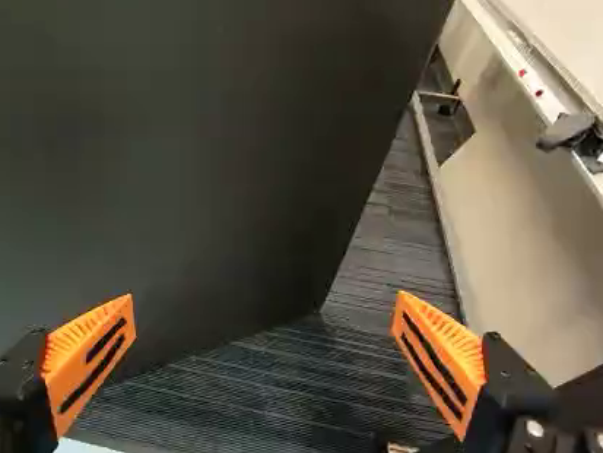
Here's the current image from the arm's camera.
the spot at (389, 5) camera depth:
47.2 centimeters
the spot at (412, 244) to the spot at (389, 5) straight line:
108.9 centimeters
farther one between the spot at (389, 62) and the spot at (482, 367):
The spot at (389, 62)
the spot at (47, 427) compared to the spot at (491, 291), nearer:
The spot at (47, 427)
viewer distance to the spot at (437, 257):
142.5 centimeters
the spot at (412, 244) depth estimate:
144.9 centimeters
